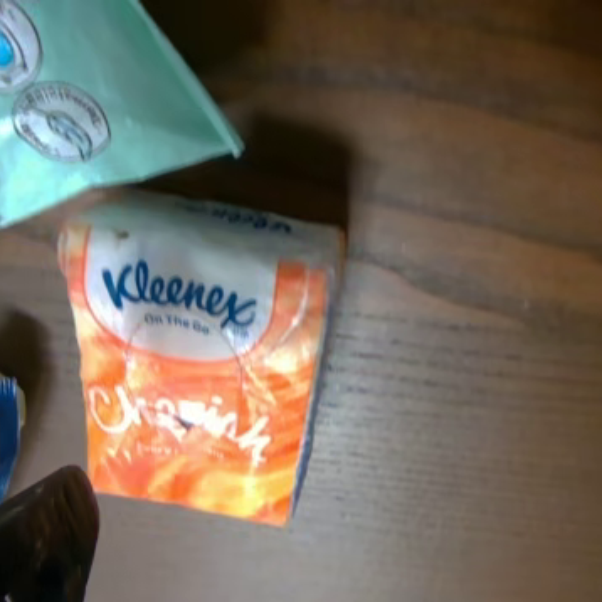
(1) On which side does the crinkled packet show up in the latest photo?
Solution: Left.
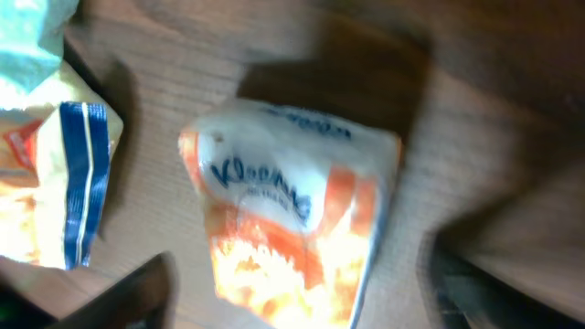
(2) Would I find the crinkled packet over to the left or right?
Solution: Left.
